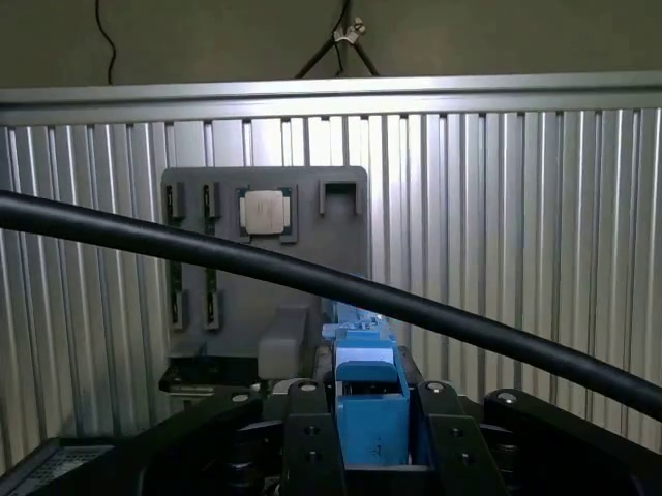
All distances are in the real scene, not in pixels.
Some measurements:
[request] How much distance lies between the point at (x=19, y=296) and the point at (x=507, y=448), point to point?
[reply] roughly 50 cm
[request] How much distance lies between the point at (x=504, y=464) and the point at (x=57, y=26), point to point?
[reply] roughly 158 cm
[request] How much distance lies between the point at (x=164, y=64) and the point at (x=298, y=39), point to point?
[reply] roughly 41 cm
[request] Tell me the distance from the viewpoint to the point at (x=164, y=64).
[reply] I'd say 121 cm.
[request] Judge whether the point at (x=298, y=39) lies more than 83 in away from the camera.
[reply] No.
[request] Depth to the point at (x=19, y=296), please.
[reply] The camera is 43 cm from the point at (x=19, y=296).
